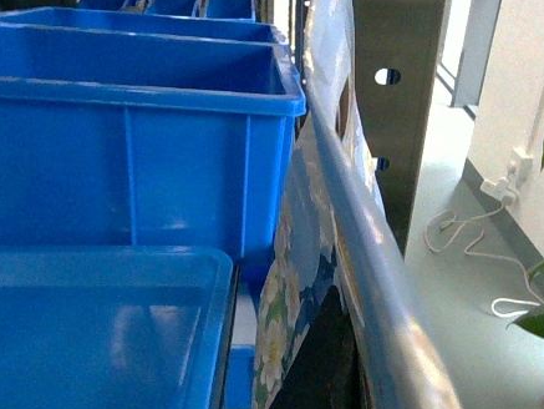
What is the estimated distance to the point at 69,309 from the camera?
0.420 m

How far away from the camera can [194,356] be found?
0.371m

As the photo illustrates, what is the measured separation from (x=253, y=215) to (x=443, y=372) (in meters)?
0.391

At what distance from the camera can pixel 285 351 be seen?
14.1 centimetres

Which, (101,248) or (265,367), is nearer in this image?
(265,367)

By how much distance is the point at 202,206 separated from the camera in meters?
0.452

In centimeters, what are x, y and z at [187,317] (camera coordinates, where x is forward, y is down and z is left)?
(41.1, 9.1, 6.8)

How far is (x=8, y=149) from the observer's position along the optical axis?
0.423 m

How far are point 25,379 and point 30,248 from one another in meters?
0.135

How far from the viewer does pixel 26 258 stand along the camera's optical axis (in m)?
0.450

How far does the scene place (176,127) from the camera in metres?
0.418

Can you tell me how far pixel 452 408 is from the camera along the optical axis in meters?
0.067

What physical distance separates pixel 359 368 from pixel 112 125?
37.9cm

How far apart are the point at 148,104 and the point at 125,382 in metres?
0.209

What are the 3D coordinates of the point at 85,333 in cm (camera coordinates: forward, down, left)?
(39.6, 9.9, 14.3)

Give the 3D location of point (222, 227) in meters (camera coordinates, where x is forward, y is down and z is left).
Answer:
(0.462, 0.021, 0.045)

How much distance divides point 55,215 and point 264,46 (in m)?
0.402

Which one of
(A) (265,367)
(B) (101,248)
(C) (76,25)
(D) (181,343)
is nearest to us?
(A) (265,367)

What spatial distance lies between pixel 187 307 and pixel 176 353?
51mm

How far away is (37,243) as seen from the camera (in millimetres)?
464

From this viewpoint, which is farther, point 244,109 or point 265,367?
point 244,109

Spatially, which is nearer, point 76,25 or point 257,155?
point 257,155

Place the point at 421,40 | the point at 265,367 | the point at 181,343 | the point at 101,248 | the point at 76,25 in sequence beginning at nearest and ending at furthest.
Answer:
the point at 265,367
the point at 421,40
the point at 181,343
the point at 101,248
the point at 76,25
